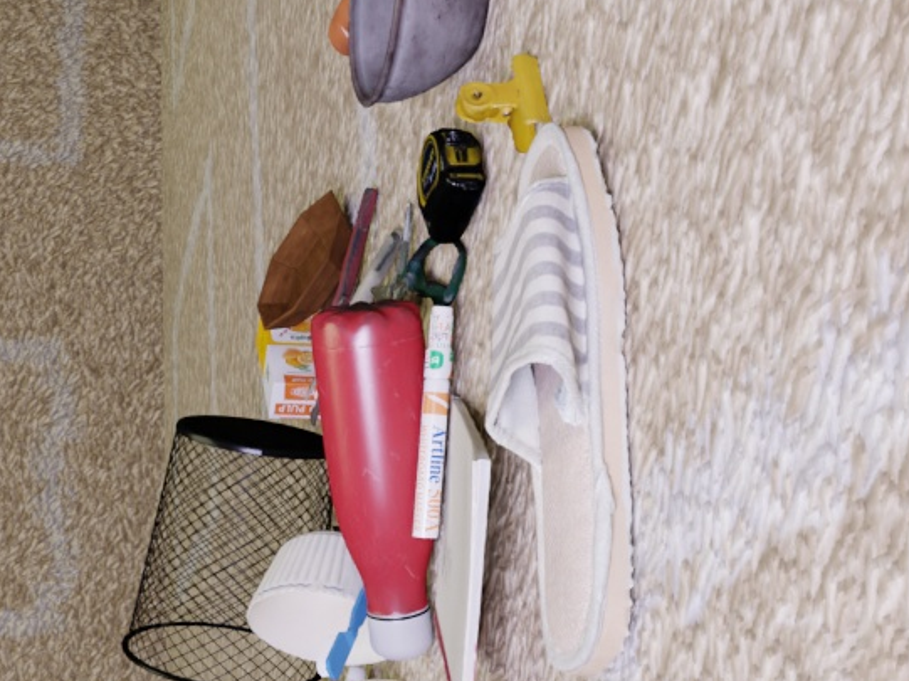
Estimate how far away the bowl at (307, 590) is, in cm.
113.4
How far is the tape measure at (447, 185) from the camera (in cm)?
95.4
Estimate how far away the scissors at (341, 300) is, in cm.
121.5
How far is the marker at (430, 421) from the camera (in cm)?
97.5
